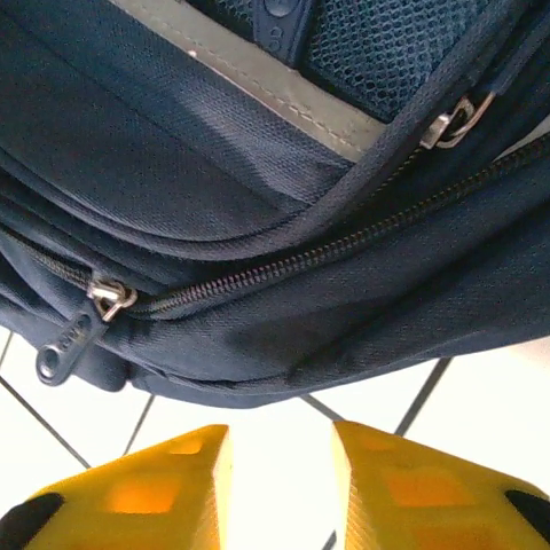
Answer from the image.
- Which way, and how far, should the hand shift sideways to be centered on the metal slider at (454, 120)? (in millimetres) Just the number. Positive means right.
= +32
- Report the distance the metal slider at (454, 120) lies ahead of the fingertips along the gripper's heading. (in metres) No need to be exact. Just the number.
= 0.02
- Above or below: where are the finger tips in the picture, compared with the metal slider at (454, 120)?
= below
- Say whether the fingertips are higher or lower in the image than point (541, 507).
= higher
